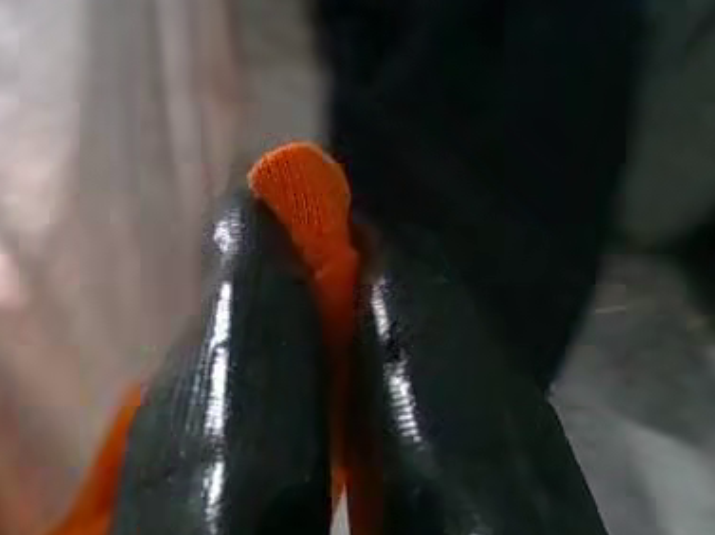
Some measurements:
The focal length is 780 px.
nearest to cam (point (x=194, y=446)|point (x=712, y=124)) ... Point (x=194, y=446).
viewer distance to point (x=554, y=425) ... 7 centimetres.
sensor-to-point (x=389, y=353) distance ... 7 centimetres.
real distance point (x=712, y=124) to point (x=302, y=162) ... 102 centimetres.
